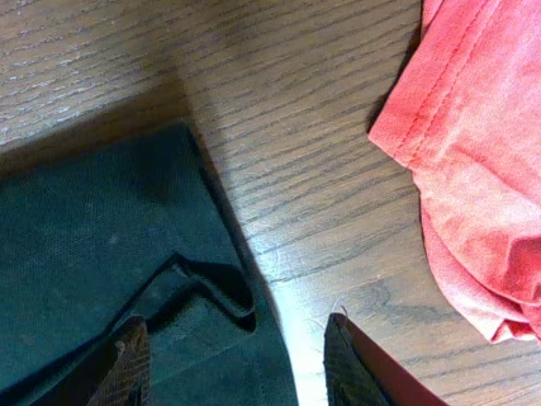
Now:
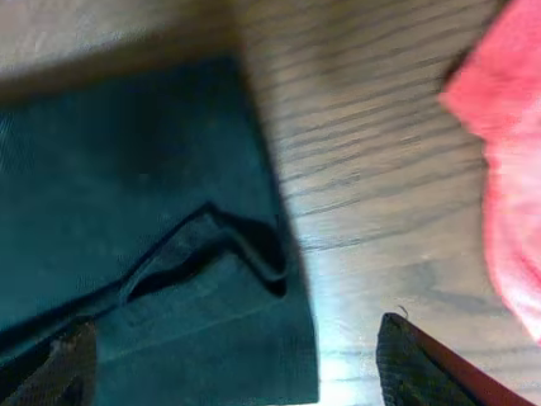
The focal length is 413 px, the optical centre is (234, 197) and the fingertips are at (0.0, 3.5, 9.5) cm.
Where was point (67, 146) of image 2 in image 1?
[41, 220]
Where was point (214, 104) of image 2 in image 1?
[171, 168]
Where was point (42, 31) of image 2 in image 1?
[7, 117]
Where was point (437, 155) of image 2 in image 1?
[373, 186]
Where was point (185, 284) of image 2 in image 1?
[163, 330]
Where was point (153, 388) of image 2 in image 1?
out of view
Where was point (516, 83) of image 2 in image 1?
[427, 121]
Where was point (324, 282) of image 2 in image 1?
[292, 310]
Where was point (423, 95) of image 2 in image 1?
[354, 137]
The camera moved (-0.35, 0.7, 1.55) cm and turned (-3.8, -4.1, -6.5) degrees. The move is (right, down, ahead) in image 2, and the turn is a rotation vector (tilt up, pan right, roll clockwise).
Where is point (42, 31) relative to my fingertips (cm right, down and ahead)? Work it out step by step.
Match in image 1: (7, 117)
Lens distortion: small
Corrected for the turn = (7, 117) rotated by (3.8, 4.1, 6.5) degrees = (52, 68)
Disparity in y = 68 - 31 = 37 px
Pixels from centre = 68 - 197 = -129 px
Depth = (focal length * move down - pixels from centre * move ahead) / disparity = (413 * 0.7 - (-129) * 1.55) / 37 = (289.1 - (-199.95)) / 37 = 489.05 / 37 = 13.2 cm
Right of the camera = (x - centre x) * depth / focal length = (42 - 234) * 13.2 / 413 = -6.1 cm
Down from the camera = (y - centre y) * depth / focal length = (31 - 197) * 13.2 / 413 = -5.3 cm
From the fingertips = (right, down, depth) - fingertips = (-6.1, -5.3, 13.2) - (0.0, 3.5, 9.5) = (-6.1, -8.8, 3.7) cm
Between the fingers? no
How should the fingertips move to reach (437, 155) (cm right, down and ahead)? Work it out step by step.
Match in image 1: (373, 186)
Lens distortion: small
Corrected for the turn = (373, 186) rotated by (3.8, 4.1, 6.5) degrees = (409, 176)
Disparity in x = 409 - 437 = -28 px
Pixels from centre = 409 - 234 = 175 px
Depth = (focal length * move right - pixels from centre * move ahead) / disparity = (413 * (-0.35) - 175 * 1.55) / (-28) = (-144.55 - 271.25) / (-28) = -415.8 / (-28) = 14.8 cm
Right of the camera = (x - centre x) * depth / focal length = (437 - 234) * 14.8 / 413 = 7.3 cm
Down from the camera = (y - centre y) * depth / focal length = (155 - 197) * 14.8 / 413 = -1.5 cm
From the fingertips = (right, down, depth) - fingertips = (7.3, -1.5, 14.8) - (0.0, 3.5, 9.5) = (7.3, -5.0, 5.3) cm
Between the fingers? no
